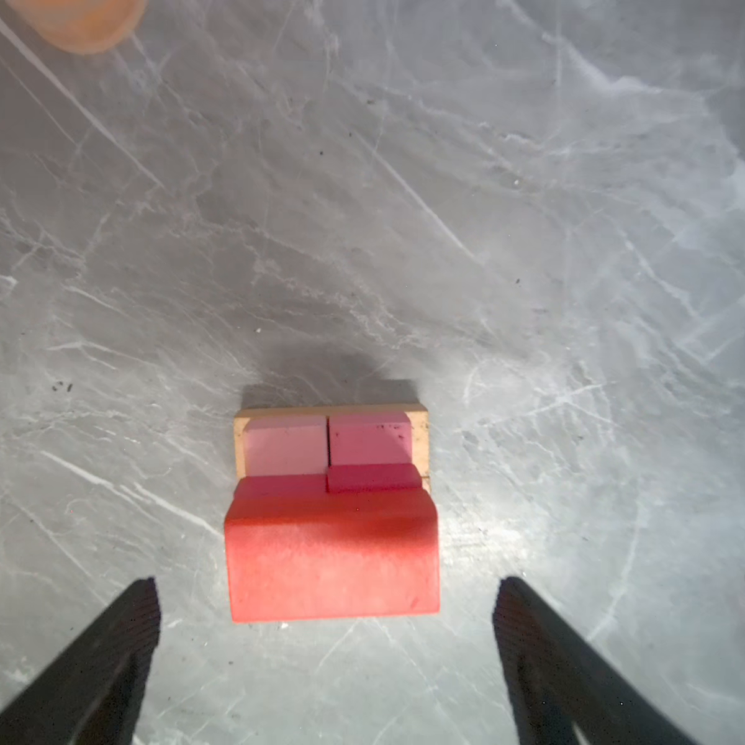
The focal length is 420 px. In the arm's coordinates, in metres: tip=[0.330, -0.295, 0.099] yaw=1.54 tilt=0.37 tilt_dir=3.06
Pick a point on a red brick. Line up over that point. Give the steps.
Red brick: pixel (330, 562)
Where the gripper would land: (322, 552)
Gap right in the picture ~ 0.002 m
Gap up in the picture ~ -0.003 m
Picture right, in the arm's axes = (cos(yaw), sin(yaw)) = (cos(1.54), sin(1.54)) = (0.031, 1.000)
Picture up, in the arm's axes = (-sin(yaw), cos(yaw)) = (-1.000, 0.031)
Move = gap right * picture right + gap up * picture up = 0.002 * (0.031, 1.000) + (-0.003) * (-1.000, 0.031) = (0.003, 0.002) m
New position = tip + move = (0.330, -0.295) + (0.003, 0.002) = (0.333, -0.293) m
Length of the move = sqrt(0.003**2 + 0.002**2) = 0.004 m
Lined up to begin with (within 0.02 m)? 0.004 < 0.02, so yes
